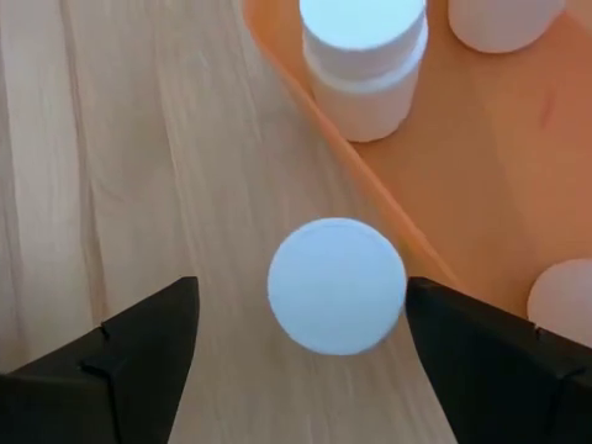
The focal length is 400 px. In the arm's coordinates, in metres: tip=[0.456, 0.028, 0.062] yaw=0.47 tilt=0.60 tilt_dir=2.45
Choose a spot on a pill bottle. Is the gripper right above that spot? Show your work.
Pill bottle: at (337, 286)
Going straight down, the gripper lands at: (301, 290)
Gap right in the image ≈ 0.010 m
Gap up in the image ≈ 0.000 m
Image right, in the arm's axes = (cos(yaw), sin(yaw)) = (cos(0.47), sin(0.47)) = (0.892, 0.453)
Image up, in the arm's axes = (-sin(yaw), cos(yaw)) = (-0.453, 0.892)
Move = gap right × image right + gap up × image up = 0.010 × (0.892, 0.453) + 0.000 × (-0.453, 0.892) = (0.009, 0.005) m
Goal = tip + move = (0.456, 0.028) + (0.009, 0.005) = (0.465, 0.033) m
Distance to move = √(0.009² + 0.005²) = 0.010 m
Lined up (within 0.02 m)? 0.010 < 0.02, so yes
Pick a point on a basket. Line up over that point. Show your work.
Basket: at (507, 162)
Going straight down, the gripper lands at: (301, 290)
Gap right in the image ≈ 0.074 m
Gap up in the image ≈ 0.051 m
Image right, in the arm's axes = (cos(yaw), sin(yaw)) = (cos(0.47), sin(0.47)) = (0.892, 0.453)
Image up, in the arm's axes = (-sin(yaw), cos(yaw)) = (-0.453, 0.892)
Move = gap right × image right + gap up × image up = 0.074 × (0.892, 0.453) + 0.051 × (-0.453, 0.892) = (0.043, 0.079) m
Goal = tip + move = (0.456, 0.028) + (0.043, 0.079) = (0.499, 0.107) m
Distance to move = √(0.043² + 0.079²) = 0.090 m
Lined up before the move (within 0.02 m)? 0.090 ≥ 0.02, so no
